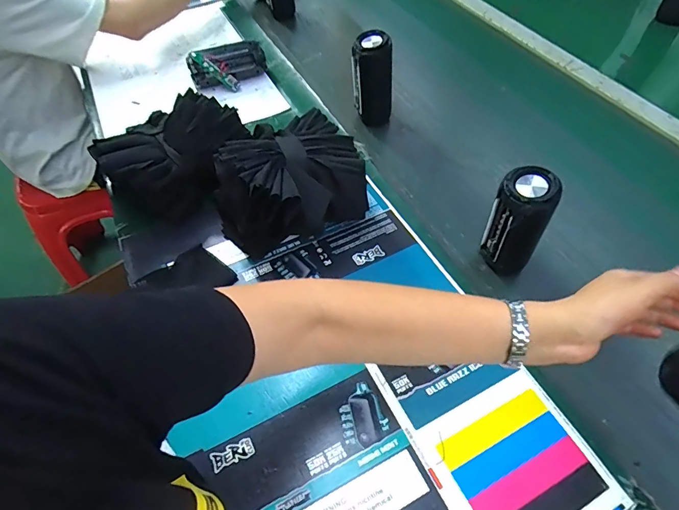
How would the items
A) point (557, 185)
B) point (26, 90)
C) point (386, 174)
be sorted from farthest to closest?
point (26, 90), point (386, 174), point (557, 185)

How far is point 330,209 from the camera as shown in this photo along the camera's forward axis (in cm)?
51.2

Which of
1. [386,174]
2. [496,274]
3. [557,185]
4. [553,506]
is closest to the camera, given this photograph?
[553,506]

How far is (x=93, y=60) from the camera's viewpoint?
76.3 centimetres

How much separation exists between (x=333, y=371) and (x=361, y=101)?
455 mm

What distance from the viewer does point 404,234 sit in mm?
568

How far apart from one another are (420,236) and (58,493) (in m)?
0.48

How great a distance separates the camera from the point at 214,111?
1.793ft

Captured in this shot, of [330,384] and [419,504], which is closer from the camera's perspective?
[419,504]

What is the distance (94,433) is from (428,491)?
32.3cm

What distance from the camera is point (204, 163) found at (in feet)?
1.85

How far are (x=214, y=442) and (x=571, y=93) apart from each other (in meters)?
0.80

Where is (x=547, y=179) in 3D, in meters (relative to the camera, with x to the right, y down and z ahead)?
(0.225, -0.082, 0.441)

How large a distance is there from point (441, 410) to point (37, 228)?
106.2cm

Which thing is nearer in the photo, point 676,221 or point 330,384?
point 330,384

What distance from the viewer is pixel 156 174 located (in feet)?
1.78

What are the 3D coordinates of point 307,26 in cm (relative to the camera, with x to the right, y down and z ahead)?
(-7.5, -52.5, 93.9)

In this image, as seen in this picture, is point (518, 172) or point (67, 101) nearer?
point (518, 172)

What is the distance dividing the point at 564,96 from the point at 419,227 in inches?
16.36

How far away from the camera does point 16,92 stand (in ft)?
2.43

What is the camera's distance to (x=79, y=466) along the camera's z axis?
16.4cm

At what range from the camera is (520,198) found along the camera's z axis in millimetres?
439

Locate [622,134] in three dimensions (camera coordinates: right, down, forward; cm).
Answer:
(46.8, -20.0, 67.4)
